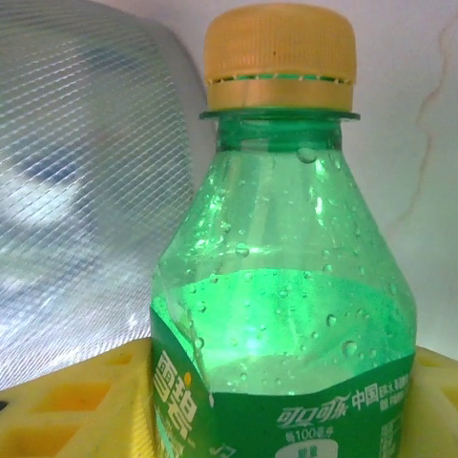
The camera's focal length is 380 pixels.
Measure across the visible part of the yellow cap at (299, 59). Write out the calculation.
Actual size ≈ 2.8 cm
Endpoints: (204, 54), (356, 62)
Size in pixels = √((356 - 204)² + (62 - 54)²) = 152 px
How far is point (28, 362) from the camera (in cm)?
16.3
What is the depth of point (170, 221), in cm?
17.6
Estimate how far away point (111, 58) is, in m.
0.16
